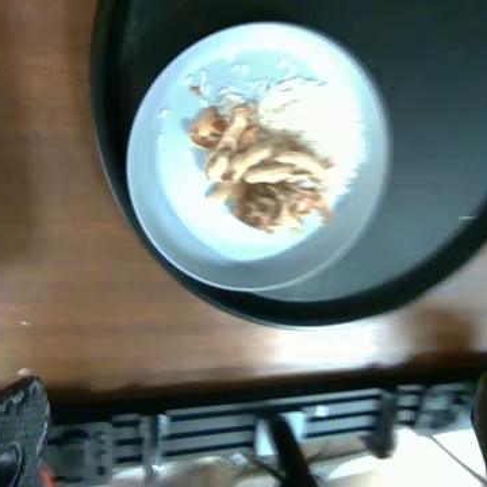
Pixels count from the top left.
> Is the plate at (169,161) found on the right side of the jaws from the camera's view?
no
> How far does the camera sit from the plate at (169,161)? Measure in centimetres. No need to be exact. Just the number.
30
